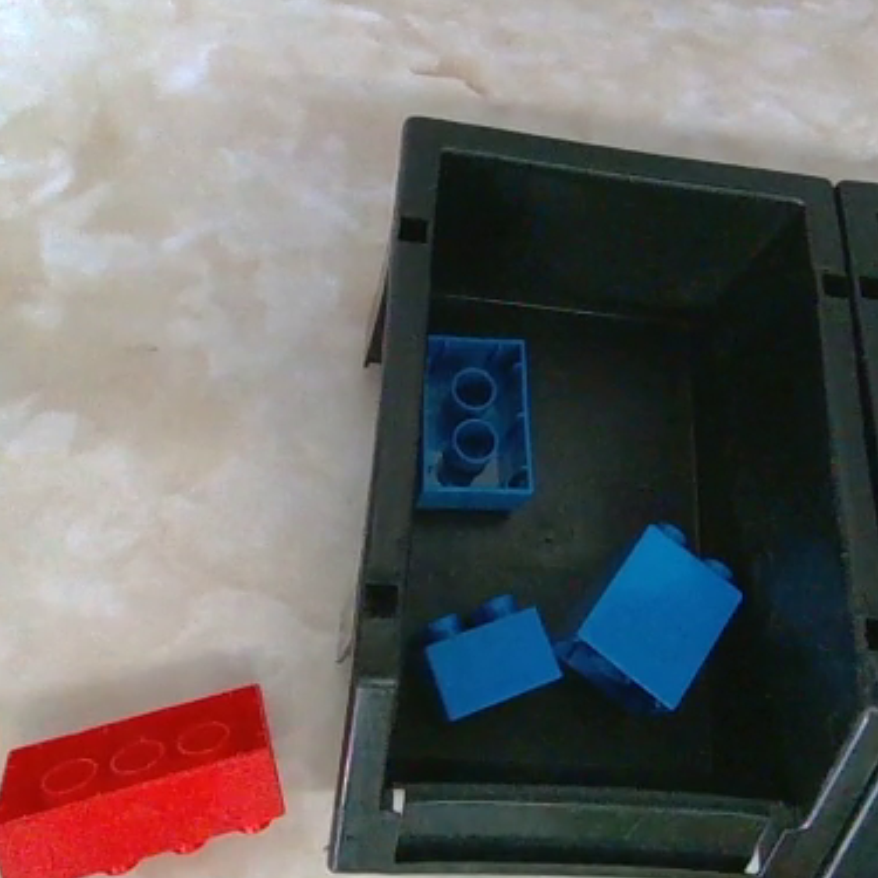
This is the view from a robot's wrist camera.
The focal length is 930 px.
### Someone faces the lens and wants the blue brick at 474,406. Starting from the blue lego at 640,645, which way should they reach, their left or right?
right

### Is this statement false or true: the blue lego at 640,645 is smaller than the black bin at 673,289 in real life?
true

### In the image, which direction should the blue brick at 474,406 be nudged to increase its distance from the blue lego at 640,645, right or left?
left

### If a camera held a short fixed distance away must tile images to capture a whole object, which of the blue lego at 640,645 or the black bin at 673,289 would need fewer tiles?
the blue lego

